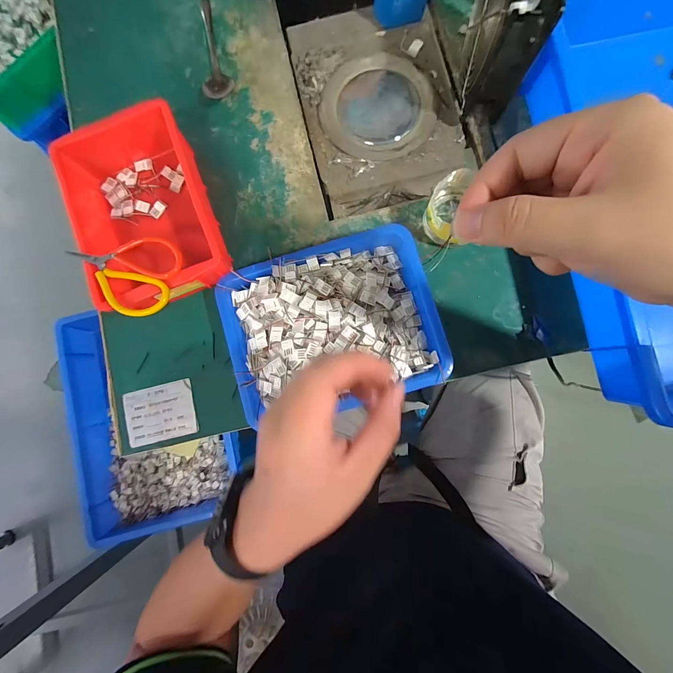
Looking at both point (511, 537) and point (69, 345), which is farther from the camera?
point (69, 345)

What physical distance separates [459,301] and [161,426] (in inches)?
13.95

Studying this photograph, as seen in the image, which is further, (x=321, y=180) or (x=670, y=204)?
(x=321, y=180)

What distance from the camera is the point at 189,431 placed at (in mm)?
343

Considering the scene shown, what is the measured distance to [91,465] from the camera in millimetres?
558

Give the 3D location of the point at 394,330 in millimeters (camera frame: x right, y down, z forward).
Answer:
(61, -7, 331)

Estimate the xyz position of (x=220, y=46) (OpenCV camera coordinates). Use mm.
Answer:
(-141, -354, 384)

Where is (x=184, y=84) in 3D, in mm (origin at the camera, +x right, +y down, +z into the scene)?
(-184, -306, 381)

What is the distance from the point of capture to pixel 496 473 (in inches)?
18.77

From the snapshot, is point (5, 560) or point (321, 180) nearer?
point (321, 180)

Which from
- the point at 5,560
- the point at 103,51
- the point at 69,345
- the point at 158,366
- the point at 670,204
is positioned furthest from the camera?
the point at 5,560

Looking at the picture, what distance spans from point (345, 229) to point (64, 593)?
741mm

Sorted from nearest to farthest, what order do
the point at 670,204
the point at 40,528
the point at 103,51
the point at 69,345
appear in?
the point at 670,204 < the point at 103,51 < the point at 69,345 < the point at 40,528

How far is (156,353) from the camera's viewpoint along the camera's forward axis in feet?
1.15

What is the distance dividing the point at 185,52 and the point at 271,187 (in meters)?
0.20

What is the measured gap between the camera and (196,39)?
0.39 m

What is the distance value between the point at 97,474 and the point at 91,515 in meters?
0.07

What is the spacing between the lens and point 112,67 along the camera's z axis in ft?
1.25

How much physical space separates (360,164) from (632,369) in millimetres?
338

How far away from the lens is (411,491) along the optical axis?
46.5 cm

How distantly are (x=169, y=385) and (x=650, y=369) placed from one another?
0.45 m

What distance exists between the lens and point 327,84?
0.38 m

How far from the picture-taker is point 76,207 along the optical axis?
0.32 meters
